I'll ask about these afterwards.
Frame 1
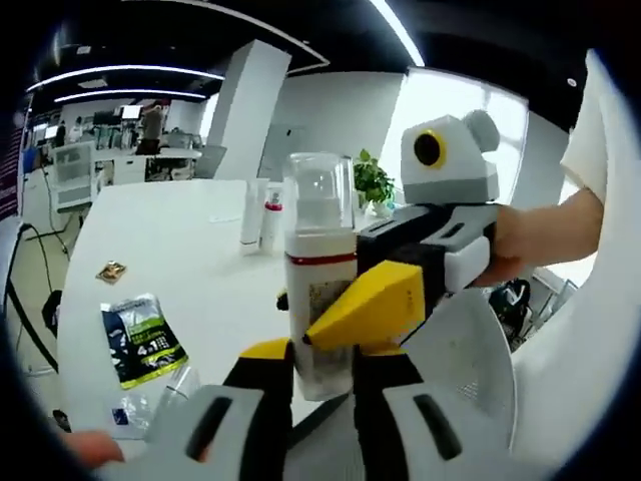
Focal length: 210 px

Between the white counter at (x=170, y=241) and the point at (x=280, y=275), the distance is one foot.
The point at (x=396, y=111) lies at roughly eight feet from the camera.
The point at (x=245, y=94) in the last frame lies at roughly eight feet from the camera.
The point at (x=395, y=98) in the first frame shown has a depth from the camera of eight feet.
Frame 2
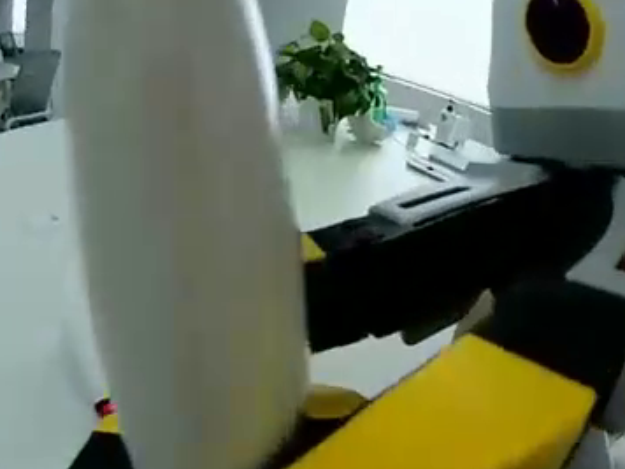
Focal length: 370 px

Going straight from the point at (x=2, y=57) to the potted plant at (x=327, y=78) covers twelve feet.
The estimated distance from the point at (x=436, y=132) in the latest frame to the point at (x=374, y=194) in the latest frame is three feet.
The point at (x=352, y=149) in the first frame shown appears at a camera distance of nine feet.
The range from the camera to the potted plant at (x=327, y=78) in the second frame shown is three feet.
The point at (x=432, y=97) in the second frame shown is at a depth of seven feet.
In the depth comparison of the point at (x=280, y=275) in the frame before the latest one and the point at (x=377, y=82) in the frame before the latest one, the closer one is the point at (x=280, y=275) in the frame before the latest one.
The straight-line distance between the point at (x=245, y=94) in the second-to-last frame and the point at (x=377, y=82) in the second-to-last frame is six feet.
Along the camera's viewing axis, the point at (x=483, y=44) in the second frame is six feet out.
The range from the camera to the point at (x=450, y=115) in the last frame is five feet.
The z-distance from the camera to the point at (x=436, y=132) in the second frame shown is five feet.
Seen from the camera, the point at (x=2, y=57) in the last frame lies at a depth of eight feet.
